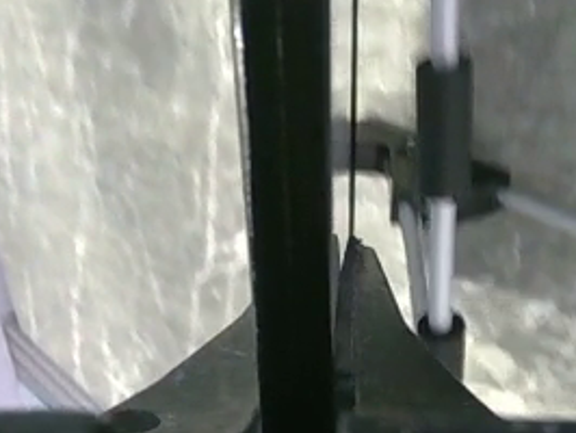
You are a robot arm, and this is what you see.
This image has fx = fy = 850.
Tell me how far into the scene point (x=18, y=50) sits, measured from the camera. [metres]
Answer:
0.571
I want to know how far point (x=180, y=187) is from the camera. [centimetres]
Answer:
46.9
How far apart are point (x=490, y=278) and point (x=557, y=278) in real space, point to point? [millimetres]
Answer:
31
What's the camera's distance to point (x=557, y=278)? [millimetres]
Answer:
283
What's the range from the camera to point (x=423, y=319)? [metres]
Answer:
0.308
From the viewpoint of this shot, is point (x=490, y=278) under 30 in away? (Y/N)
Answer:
Y
